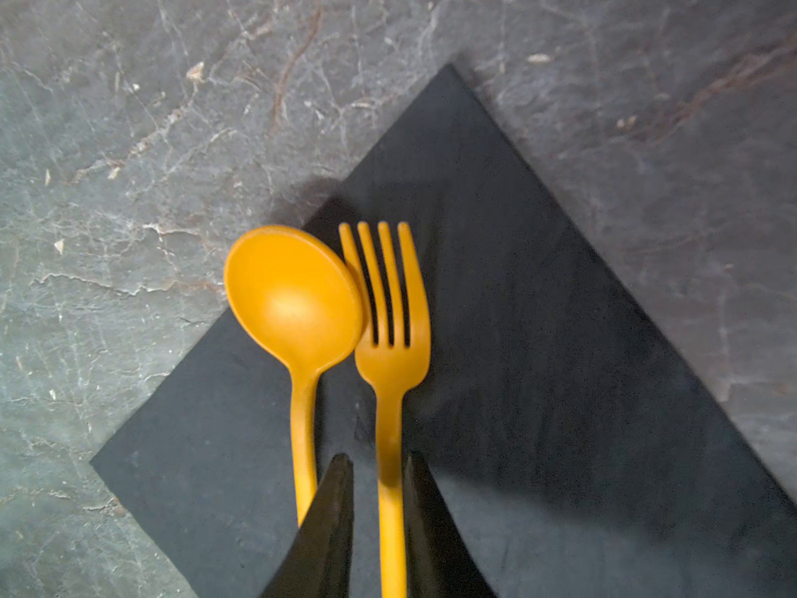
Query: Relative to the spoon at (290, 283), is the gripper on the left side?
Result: No.
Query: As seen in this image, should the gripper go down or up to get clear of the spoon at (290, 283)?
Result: Down.
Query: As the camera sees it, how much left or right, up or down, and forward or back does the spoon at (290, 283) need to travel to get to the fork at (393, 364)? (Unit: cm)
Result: Right 2.8 cm, down 2.2 cm, forward 0.5 cm.
